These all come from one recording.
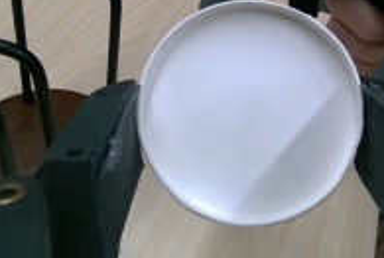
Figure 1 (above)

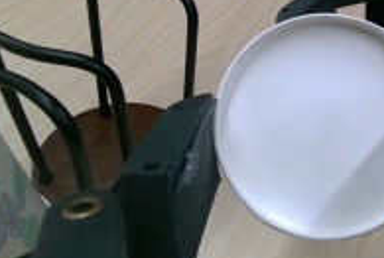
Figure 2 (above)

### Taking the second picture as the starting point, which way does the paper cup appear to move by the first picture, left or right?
left

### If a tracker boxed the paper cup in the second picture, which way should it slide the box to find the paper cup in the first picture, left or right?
left

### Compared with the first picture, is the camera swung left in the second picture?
yes

